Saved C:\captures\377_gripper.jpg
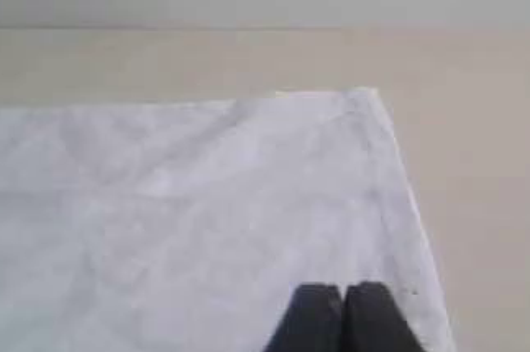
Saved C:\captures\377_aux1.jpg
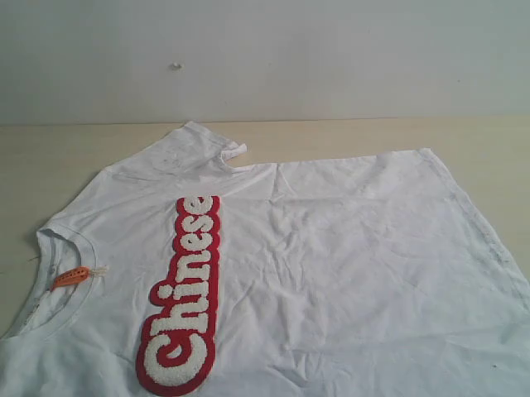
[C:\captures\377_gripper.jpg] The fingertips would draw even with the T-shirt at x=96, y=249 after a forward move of 27.5 centimetres.
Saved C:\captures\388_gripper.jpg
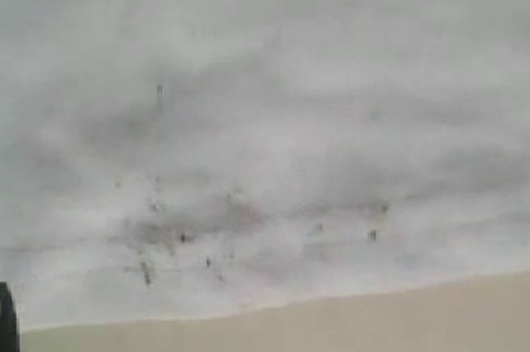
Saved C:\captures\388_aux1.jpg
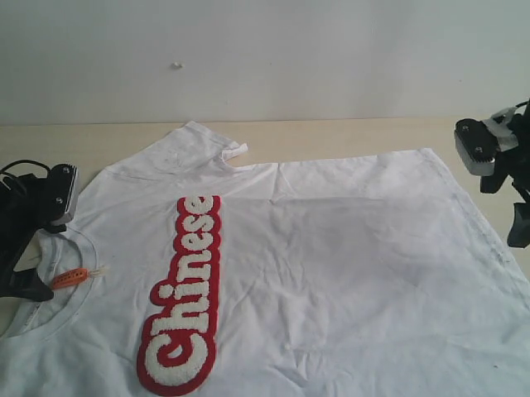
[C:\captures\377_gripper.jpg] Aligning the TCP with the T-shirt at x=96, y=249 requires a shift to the left.
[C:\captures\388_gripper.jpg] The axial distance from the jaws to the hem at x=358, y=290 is 4.9 centimetres.
